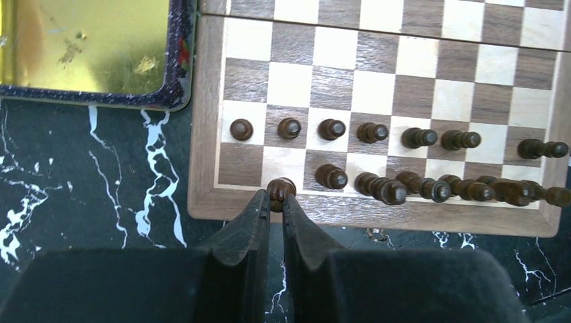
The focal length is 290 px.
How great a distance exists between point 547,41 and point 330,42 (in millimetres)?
164

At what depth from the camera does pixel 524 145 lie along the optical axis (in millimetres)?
216

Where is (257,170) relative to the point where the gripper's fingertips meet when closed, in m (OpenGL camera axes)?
(-0.014, 0.013, -0.060)

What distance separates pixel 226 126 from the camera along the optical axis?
0.675 feet

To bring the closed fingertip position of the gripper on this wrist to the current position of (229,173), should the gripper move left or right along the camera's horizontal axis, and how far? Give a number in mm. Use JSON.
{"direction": "left", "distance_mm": 34}

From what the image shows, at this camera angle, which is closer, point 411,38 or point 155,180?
point 411,38

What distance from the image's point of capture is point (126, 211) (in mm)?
231

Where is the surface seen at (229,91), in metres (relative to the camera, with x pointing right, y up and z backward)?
(-0.035, 0.051, -0.204)

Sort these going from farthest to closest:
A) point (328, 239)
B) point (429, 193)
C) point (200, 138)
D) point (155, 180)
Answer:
1. point (155, 180)
2. point (200, 138)
3. point (429, 193)
4. point (328, 239)

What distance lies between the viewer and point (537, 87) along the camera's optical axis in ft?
0.712

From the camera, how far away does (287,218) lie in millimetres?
105

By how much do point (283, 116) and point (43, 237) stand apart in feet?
0.700

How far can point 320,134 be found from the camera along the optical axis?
210 mm

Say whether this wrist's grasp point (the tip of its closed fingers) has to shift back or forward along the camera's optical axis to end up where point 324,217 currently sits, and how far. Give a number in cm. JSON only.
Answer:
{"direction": "forward", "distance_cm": 6.6}

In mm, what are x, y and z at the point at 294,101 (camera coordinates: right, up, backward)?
(10, 45, -207)

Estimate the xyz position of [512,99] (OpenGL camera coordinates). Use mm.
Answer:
(175, 49, -217)

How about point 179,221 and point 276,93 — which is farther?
point 179,221

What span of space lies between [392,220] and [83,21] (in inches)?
10.85

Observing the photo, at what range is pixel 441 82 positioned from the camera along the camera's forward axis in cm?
21.3

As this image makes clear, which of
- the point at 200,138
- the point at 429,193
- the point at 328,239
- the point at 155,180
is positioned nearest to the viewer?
the point at 328,239

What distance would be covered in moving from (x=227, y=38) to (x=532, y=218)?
269mm

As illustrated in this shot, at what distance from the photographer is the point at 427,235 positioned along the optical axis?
247 millimetres

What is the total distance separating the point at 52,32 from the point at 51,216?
141mm

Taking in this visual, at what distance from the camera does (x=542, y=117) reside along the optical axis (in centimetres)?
21.9

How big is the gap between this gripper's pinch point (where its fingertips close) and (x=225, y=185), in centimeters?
7.0

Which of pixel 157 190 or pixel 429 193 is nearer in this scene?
pixel 429 193

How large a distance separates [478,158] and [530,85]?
0.067 m
